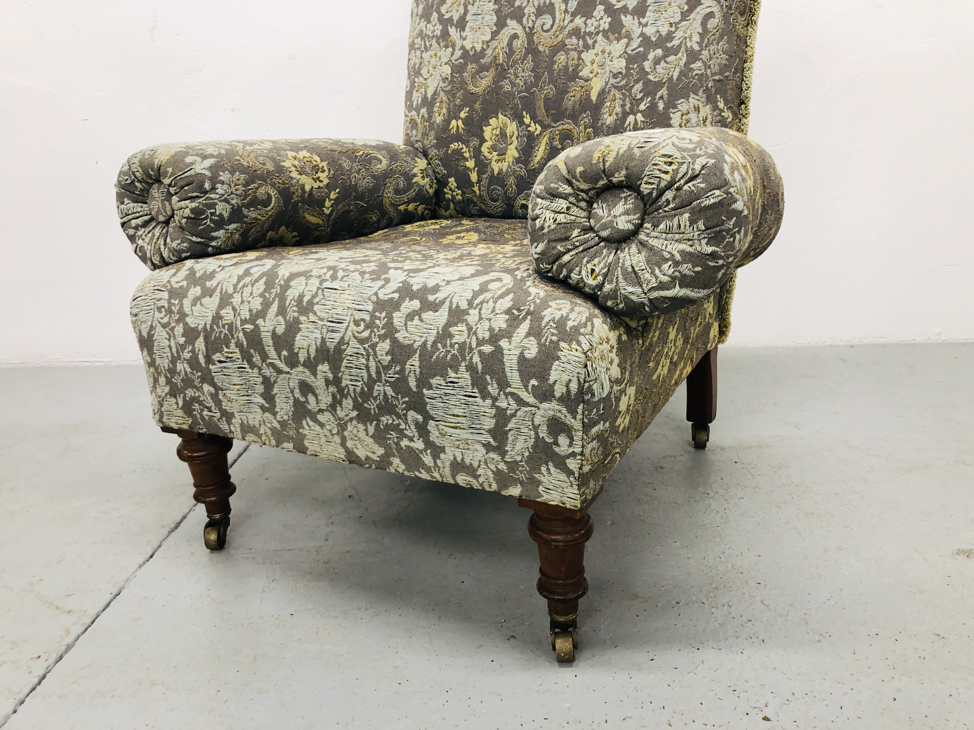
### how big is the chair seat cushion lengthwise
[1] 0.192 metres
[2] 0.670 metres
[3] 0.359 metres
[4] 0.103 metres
2

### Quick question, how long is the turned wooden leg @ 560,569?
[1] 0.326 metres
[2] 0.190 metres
2

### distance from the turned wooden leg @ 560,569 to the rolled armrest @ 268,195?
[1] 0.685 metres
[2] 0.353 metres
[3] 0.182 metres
1

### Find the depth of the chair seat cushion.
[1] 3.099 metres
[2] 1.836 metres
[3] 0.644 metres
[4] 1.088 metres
4

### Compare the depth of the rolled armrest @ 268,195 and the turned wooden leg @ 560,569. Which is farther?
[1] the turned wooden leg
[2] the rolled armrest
2

